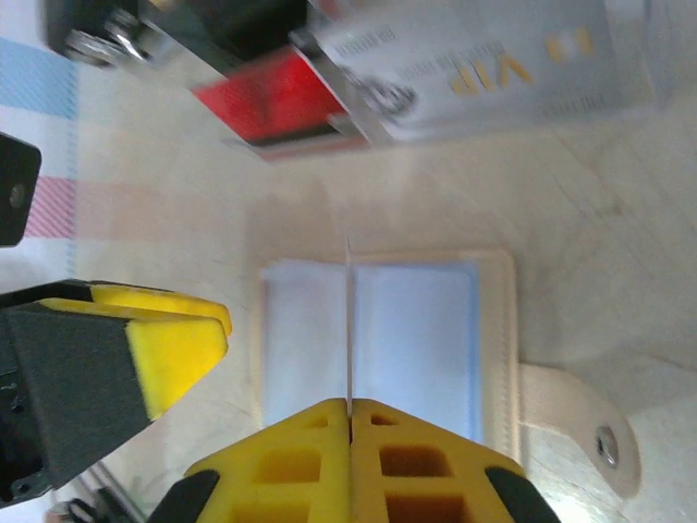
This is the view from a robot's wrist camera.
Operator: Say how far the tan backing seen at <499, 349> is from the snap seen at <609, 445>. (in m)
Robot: My estimate is 0.043 m.
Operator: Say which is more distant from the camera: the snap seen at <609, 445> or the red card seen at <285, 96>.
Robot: The red card is further away.
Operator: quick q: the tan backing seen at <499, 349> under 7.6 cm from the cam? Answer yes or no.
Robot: no
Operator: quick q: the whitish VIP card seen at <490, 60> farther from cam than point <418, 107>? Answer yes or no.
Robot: no
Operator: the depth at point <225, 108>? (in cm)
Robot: Close to 21.9 cm.
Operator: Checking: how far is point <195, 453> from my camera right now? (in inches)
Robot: 12.8 in from the camera.
